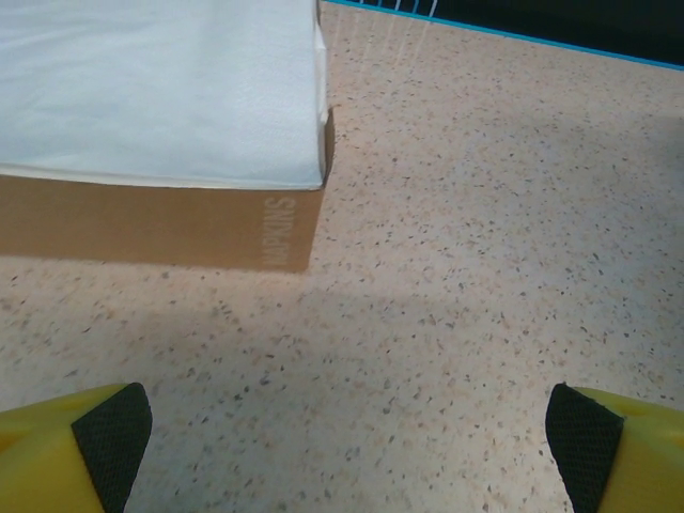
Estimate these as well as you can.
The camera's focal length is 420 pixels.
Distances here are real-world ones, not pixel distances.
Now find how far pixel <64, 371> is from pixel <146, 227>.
65 millimetres
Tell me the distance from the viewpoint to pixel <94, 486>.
75 millimetres
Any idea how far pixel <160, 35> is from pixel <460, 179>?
191 millimetres
